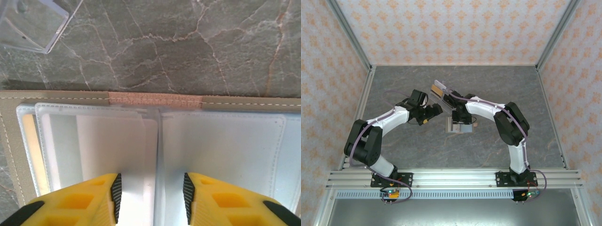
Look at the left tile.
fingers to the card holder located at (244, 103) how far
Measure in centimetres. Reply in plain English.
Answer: The distance separating the card holder located at (244, 103) from the fingertips is 5.8 centimeters.
